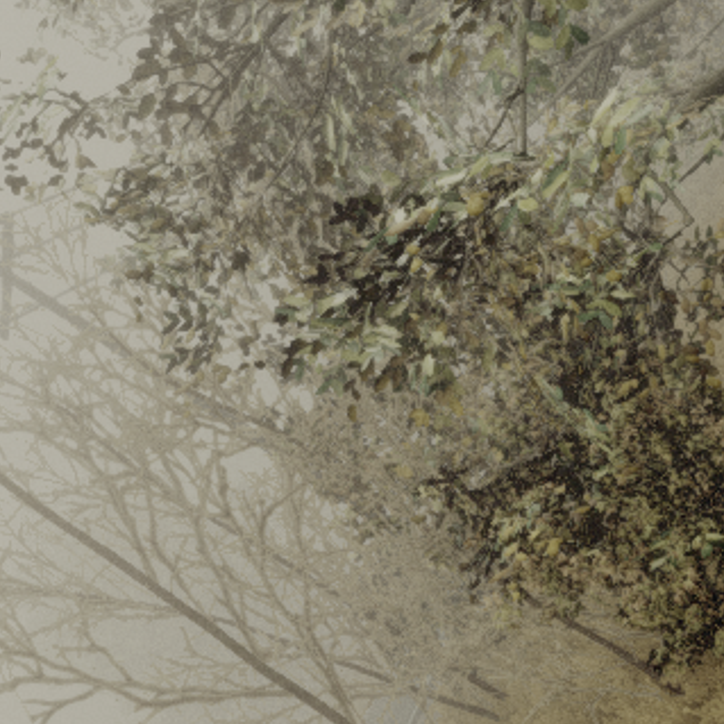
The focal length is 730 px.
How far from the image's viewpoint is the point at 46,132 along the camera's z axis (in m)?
6.40

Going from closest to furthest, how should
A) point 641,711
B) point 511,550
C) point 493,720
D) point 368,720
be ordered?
point 511,550 → point 641,711 → point 493,720 → point 368,720

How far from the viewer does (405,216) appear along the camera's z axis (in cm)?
429

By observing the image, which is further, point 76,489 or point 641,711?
point 76,489

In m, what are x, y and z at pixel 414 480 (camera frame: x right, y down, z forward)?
(0.55, 1.33, 7.87)

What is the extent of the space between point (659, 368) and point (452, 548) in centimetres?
252

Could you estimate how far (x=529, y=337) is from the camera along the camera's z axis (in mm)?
7326

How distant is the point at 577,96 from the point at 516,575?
7260mm

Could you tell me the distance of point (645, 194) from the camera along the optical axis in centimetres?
740

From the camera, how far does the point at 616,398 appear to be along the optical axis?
6.31 metres

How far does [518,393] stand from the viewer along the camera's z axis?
6.78 m

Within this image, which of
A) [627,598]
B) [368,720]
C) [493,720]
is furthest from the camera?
[368,720]

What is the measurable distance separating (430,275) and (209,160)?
74.7 inches

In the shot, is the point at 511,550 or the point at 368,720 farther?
the point at 368,720

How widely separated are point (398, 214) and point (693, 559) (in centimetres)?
360

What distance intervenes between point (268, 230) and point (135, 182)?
128cm

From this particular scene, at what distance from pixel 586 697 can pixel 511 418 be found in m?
4.21

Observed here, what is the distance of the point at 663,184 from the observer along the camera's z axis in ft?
23.3

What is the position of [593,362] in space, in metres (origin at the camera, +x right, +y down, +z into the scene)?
(2.12, 0.07, 6.98)

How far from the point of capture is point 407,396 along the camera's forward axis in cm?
833
